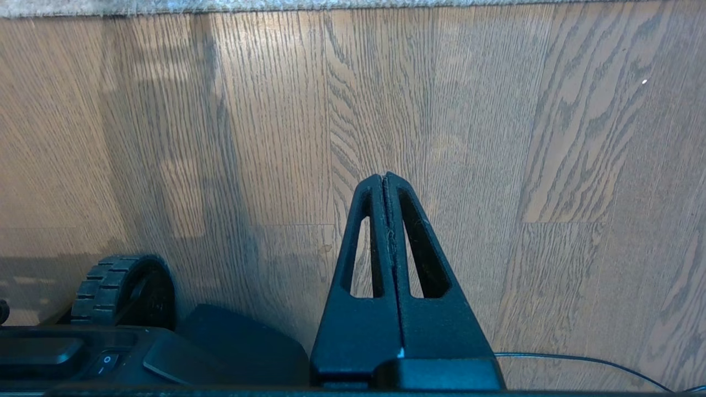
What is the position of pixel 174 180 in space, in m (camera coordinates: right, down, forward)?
(-0.242, -0.029, 0.477)

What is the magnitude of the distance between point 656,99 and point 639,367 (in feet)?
1.459

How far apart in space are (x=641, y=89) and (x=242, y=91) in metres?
0.467

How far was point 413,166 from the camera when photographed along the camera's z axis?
0.454m

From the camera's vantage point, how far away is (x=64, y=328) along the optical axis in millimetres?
367

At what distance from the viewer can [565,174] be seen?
1.475ft

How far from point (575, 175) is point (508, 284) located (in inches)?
7.00

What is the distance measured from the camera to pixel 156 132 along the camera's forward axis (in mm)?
450

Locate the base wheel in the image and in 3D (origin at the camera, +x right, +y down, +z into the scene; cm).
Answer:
(118,289), at (-28.2, 10.4, 42.6)

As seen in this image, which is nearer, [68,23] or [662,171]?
[68,23]

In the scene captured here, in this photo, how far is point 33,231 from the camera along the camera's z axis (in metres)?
0.518

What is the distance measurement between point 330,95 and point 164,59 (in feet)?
0.647

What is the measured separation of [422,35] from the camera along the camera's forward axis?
1.285 ft

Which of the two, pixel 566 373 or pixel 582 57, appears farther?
pixel 566 373

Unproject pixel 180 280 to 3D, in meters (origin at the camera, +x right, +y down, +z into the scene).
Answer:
(-0.267, 0.120, 0.545)

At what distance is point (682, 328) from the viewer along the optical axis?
0.554m

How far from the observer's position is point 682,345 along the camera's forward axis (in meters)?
0.567
